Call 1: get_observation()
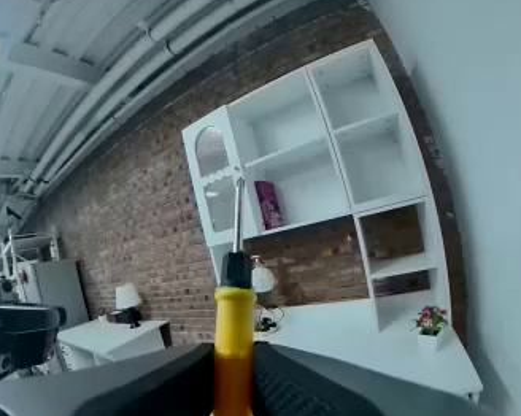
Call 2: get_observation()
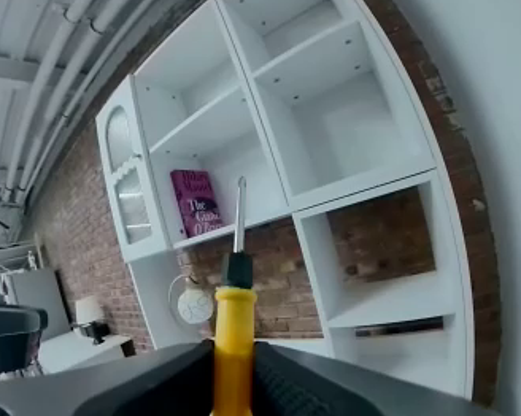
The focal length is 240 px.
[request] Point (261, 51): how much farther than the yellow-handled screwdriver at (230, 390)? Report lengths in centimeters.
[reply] 58.0 centimeters
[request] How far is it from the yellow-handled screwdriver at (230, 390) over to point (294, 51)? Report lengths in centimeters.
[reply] 58.1 centimeters
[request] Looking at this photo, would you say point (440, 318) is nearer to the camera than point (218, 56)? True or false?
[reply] true
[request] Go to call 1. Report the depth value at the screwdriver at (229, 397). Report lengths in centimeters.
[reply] 8.9 centimeters
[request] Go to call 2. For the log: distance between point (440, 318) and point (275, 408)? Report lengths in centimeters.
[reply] 74.8 centimeters
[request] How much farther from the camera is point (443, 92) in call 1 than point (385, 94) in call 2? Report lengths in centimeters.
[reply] 19.3 centimeters
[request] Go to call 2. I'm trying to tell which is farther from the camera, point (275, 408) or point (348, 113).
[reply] point (348, 113)
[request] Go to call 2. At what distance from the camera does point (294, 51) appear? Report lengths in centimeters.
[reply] 47.8 centimeters
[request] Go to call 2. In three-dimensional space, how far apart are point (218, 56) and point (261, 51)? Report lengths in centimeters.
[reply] 23.9 centimeters
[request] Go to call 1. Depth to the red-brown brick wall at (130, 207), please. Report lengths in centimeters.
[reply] 191.7 centimeters
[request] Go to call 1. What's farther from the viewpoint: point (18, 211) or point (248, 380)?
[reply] point (18, 211)
